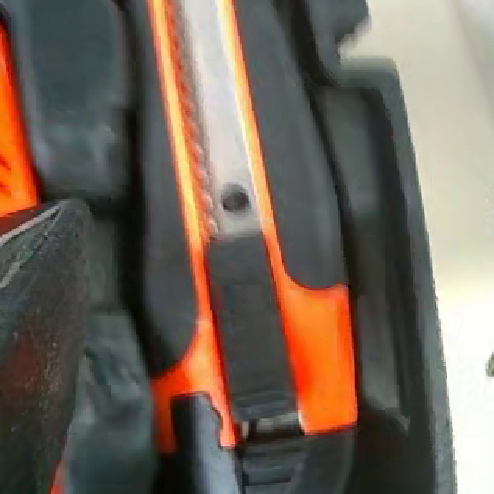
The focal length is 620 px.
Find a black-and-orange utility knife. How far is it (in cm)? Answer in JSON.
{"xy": [243, 293], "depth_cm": 11.0}
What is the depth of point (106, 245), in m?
0.112
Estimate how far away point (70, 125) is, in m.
0.110
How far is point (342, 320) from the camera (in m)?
0.112
